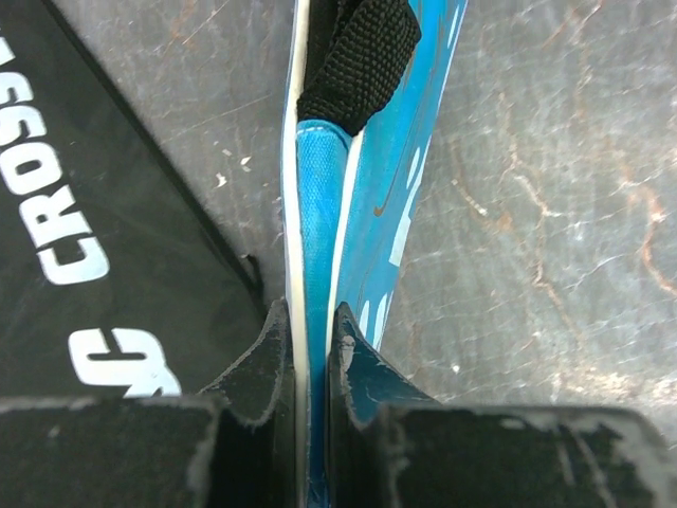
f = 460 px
The point at [648, 254] has a depth from the camera of 297mm.
As the crow flies, the point at [482, 241] to the point at [3, 377] is 374mm.
In camera coordinates, the point at [482, 241] has a depth of 319mm.
From where the picture was taken, the point at [511, 187] is about 316mm away.
The point at [12, 203] has a depth from the camera of 356mm.
In camera coordinates, the point at [203, 159] has a depth of 367mm.
The distance between the lens and the point at [3, 377] is 341mm.
In camera coordinates, the point at [407, 330] has a depth of 329mm.
